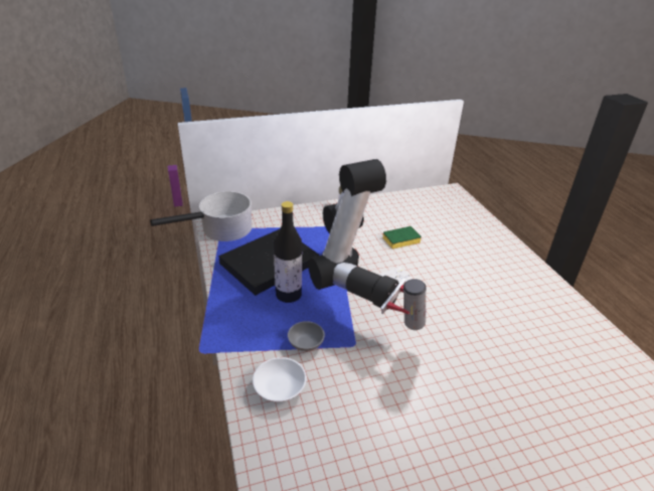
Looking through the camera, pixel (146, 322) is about 8.2 ft away.
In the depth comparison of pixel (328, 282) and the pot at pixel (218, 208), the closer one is pixel (328, 282).
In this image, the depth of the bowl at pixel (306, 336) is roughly 4.1 ft.
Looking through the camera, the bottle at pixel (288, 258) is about 4.2 ft away.
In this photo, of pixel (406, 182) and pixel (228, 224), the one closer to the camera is pixel (228, 224).
